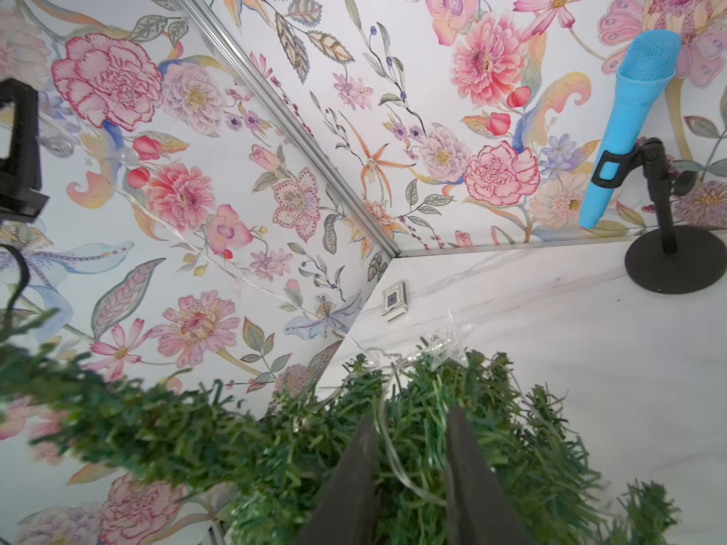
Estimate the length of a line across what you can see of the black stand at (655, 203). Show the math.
Physical size ≈ 19.9 cm
Endpoints: (634, 148), (689, 292)
Apparent size = √((689 − 634)² + (292 − 148)²) = 154 px
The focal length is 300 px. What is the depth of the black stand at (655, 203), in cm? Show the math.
Depth = focal length × physical size / apparent size = 300 × 19.9 / 154 = 38.8 cm
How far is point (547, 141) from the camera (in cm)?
48.3
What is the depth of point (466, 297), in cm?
64.3
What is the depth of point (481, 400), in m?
0.148
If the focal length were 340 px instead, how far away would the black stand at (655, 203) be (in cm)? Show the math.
Depth = focal length × physical size / apparent size = 340 × 19.9 / 154 = 43.9 cm
